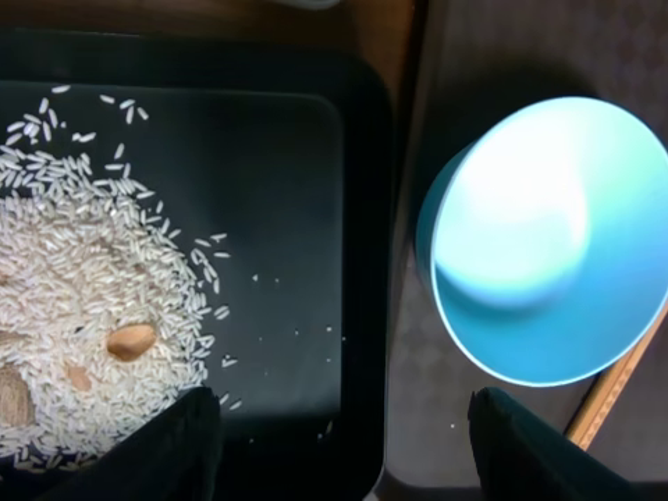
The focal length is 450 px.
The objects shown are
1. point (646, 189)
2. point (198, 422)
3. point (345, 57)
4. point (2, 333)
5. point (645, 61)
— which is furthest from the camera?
point (645, 61)

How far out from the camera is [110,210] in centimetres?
18.6

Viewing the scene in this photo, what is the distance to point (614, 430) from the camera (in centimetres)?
26.6

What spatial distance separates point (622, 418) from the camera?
0.265 meters

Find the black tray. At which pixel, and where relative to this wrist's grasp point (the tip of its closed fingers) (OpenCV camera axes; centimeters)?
(270, 139), offset (-2.8, -8.2, 10.1)

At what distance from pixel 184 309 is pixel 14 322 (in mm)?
65

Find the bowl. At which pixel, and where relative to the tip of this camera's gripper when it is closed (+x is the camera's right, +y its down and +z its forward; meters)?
[549, 238], offset (0.110, -0.040, 0.136)

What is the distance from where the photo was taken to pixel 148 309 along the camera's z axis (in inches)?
7.58

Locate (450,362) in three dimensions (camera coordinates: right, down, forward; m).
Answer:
(0.061, 0.058, 0.234)

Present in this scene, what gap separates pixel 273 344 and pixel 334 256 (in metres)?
0.050

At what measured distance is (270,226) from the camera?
0.202 m

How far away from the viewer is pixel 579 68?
0.222 m

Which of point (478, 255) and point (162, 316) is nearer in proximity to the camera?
point (162, 316)

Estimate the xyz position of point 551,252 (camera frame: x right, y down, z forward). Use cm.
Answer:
(11.3, 0.1, 23.3)

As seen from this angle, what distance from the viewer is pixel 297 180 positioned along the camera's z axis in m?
0.201

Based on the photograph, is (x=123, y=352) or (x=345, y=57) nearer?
(x=345, y=57)

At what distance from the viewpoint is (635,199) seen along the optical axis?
0.211m

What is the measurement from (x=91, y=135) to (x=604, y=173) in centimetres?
23.2

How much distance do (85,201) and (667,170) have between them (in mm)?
249
